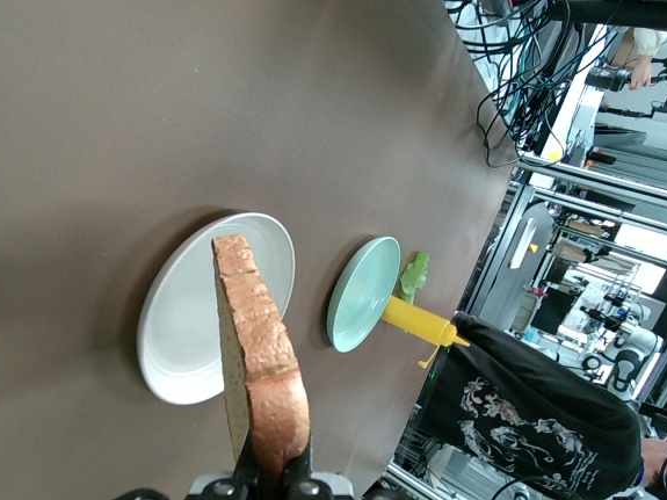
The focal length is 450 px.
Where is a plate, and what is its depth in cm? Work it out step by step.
Location: (364, 287)
Edge pixels: (335, 346), (389, 237)
Span in the image = √((389 − 335)² + (346 − 237)²) = 122 px
Actual span ≈ 19.0 cm
Distance from the camera = focal length × actual span / span in the image = 450 × 19.0 / 122 = 70.1 cm
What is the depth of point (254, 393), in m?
0.131
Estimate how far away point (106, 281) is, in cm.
33.5
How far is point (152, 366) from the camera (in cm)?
38.8
